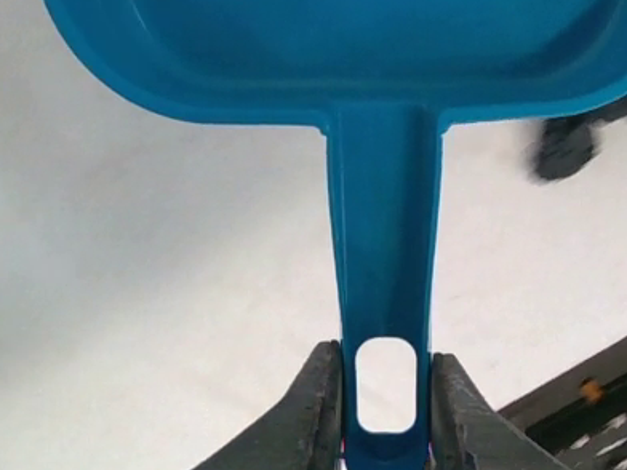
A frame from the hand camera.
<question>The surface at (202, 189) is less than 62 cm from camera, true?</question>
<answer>Yes</answer>
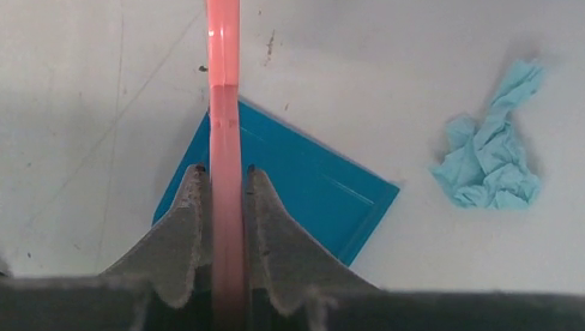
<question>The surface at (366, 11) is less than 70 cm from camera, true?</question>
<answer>Yes</answer>
